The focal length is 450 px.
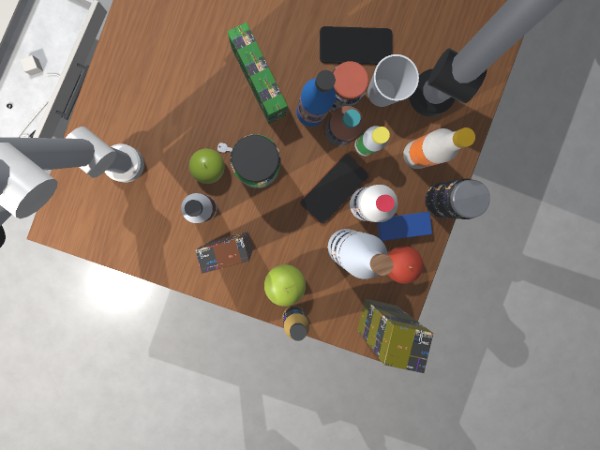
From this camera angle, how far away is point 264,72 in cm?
82.7

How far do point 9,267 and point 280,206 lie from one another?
124.0 centimetres

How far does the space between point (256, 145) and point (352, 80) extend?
21.7 cm

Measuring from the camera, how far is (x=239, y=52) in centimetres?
82.2

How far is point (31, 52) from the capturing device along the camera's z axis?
1.285 m

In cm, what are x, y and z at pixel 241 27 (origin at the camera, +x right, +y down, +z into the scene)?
(-10.7, -36.0, 82.1)

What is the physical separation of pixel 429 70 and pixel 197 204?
0.532m

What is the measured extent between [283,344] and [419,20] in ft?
3.973

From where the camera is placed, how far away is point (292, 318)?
2.766ft

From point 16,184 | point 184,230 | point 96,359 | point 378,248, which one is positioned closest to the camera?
point 16,184

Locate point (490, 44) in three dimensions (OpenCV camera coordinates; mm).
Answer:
(286, -271, 674)

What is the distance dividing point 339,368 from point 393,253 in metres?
0.966

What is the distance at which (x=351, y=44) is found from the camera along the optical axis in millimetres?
915

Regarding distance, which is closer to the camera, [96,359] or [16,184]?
[16,184]

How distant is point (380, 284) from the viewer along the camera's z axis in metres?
0.946

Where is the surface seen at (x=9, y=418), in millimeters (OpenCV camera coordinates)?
(-1060, 707, 1641)

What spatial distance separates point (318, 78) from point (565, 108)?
1.484m

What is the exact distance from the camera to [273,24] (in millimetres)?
911

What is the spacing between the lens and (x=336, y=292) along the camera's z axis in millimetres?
940

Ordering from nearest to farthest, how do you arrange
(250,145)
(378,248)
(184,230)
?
1. (378,248)
2. (250,145)
3. (184,230)

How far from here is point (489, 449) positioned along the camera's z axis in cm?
178.2
